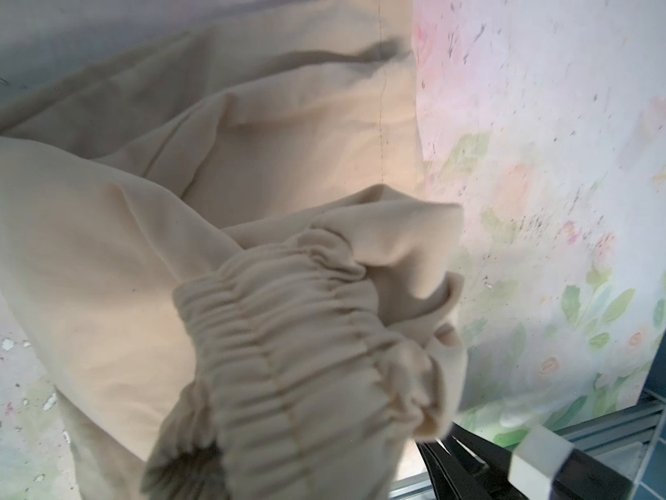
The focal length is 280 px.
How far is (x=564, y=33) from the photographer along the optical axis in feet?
0.801

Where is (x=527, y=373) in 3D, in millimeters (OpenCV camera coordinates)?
(237, 141, 342)

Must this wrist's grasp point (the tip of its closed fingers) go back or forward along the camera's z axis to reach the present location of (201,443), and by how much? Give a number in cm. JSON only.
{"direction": "back", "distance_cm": 2.2}

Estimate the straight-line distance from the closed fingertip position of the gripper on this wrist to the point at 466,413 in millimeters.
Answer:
312

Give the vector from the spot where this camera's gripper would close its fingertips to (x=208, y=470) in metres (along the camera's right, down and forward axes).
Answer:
(-0.029, -0.002, -0.019)

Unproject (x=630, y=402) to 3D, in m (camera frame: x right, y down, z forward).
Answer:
(0.460, 0.221, 0.437)

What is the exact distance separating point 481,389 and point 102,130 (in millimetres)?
407

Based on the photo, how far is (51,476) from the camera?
0.637 ft

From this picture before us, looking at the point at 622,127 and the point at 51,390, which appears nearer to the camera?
the point at 51,390

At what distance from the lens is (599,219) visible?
31.2cm

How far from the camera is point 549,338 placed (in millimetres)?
338

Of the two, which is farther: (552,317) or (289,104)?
(552,317)

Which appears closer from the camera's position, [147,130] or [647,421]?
[147,130]

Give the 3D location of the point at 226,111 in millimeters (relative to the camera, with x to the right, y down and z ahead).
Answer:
(-65, -77, 173)

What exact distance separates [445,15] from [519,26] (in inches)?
2.58

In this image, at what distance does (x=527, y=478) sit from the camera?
159 millimetres

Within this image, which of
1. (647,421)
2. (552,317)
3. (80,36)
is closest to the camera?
(80,36)

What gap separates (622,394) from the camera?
42.4 cm

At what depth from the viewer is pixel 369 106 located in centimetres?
20.0

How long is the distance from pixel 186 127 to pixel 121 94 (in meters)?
0.037

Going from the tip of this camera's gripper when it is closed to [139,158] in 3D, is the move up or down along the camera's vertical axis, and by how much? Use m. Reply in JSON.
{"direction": "up", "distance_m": 0.107}

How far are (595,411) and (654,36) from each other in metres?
0.433

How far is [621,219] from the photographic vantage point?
32.3cm

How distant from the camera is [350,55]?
195 mm

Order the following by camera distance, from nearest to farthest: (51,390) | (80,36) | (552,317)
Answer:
1. (80,36)
2. (51,390)
3. (552,317)

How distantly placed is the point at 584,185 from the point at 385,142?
225 millimetres

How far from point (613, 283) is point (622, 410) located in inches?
9.47
